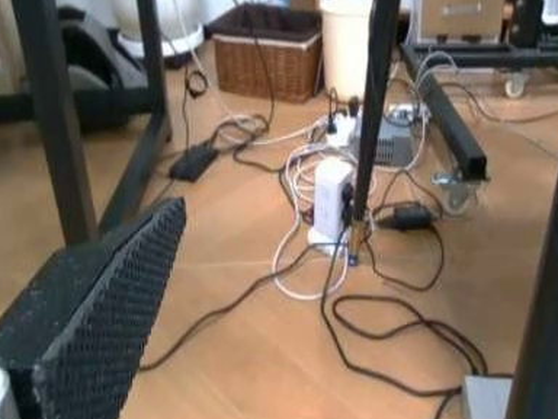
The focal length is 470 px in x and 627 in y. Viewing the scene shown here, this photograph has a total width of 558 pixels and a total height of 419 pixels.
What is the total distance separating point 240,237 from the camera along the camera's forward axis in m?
1.233

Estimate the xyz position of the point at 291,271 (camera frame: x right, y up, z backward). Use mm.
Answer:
(32, -109, -1118)

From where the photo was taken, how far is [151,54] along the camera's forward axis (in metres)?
1.567

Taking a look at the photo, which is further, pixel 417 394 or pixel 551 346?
pixel 417 394

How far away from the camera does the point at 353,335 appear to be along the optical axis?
95.9cm

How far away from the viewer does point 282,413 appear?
0.837 metres

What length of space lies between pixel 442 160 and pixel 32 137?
139.6 centimetres

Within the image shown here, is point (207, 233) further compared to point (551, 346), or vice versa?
point (207, 233)

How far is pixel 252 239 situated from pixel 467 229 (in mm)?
564

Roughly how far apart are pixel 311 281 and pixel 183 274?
11.85 inches

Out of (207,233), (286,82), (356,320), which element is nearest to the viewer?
(356,320)

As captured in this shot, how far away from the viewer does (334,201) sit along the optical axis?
3.662 feet

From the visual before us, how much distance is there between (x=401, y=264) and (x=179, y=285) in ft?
1.703

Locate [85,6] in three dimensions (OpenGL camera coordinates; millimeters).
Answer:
(-973, 771, -2517)

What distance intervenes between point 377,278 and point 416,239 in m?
0.170

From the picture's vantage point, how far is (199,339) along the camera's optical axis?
0.983 meters

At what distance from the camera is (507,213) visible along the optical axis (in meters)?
1.246

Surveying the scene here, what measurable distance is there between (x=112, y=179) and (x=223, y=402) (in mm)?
810

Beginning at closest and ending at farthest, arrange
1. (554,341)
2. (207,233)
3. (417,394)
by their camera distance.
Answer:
(554,341) → (417,394) → (207,233)

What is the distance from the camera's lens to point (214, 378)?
2.968 feet

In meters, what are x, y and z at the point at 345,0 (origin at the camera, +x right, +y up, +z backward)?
(0.265, 0.620, -1.856)

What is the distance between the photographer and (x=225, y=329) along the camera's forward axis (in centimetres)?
99.6

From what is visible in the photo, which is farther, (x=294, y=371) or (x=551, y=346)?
(x=294, y=371)
